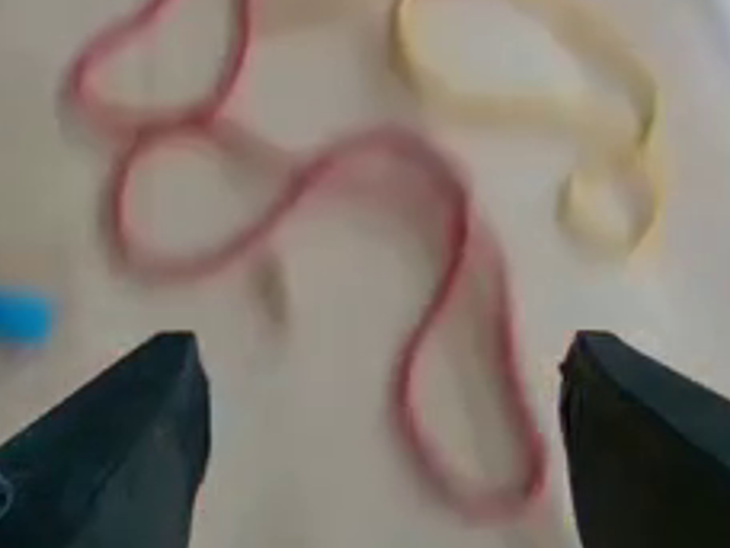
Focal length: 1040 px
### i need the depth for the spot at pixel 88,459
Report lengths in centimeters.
I'd estimate 7.5 cm.

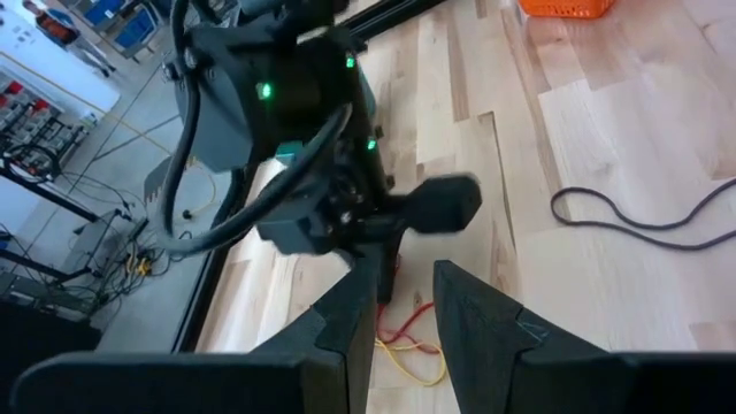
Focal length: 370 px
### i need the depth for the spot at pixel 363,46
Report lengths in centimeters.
I'd estimate 29.2 cm.

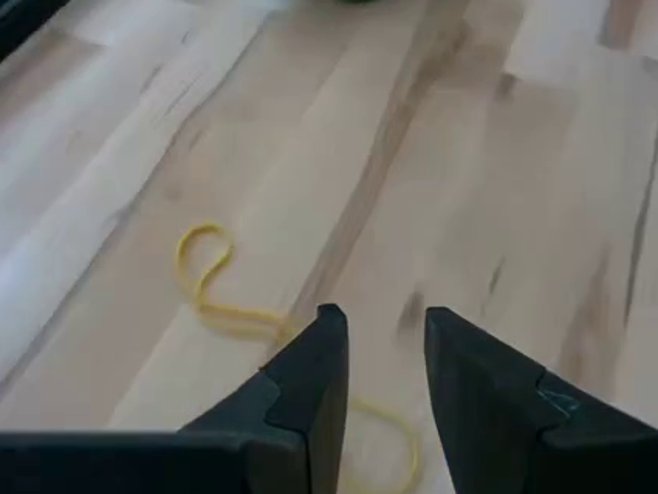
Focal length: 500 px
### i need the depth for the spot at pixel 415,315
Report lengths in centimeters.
I'd estimate 21.1 cm.

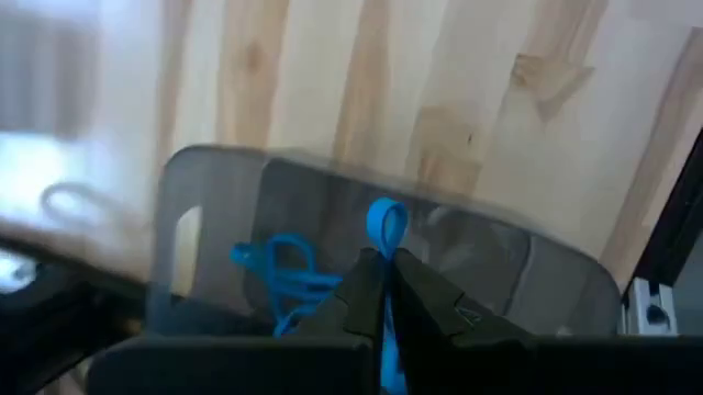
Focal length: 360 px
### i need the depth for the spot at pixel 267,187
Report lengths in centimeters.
I'd estimate 24.4 cm.

